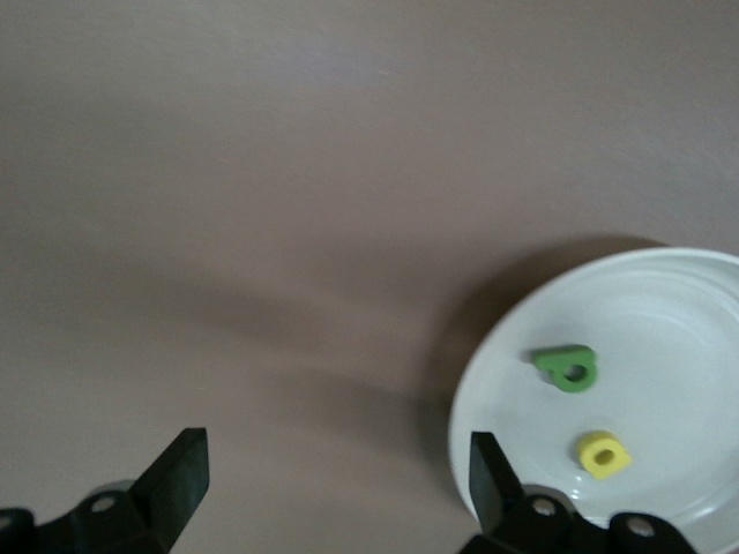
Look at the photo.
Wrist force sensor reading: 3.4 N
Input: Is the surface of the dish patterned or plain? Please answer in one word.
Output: Plain
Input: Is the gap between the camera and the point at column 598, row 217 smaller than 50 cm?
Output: yes
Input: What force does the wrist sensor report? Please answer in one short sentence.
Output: The wrist sensor reports a force of 3.4 N.
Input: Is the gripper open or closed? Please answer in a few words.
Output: The gripper is open.
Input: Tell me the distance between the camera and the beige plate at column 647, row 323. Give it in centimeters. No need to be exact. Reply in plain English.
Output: From the viewpoint of this photo, the beige plate at column 647, row 323 is 24 cm away.
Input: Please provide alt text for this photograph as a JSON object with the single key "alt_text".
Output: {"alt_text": "A green piece and a yellow piece, each with a hole, rest on a round white plate near two black gripper fingers."}
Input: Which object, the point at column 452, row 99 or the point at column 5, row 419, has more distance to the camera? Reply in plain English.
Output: Comparing the point at column 452, row 99 with the point at column 5, row 419, the object at greater depth is the point at column 5, row 419.
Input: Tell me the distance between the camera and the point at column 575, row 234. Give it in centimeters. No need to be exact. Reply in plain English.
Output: The point at column 575, row 234 appears at a camera distance of 23 cm.
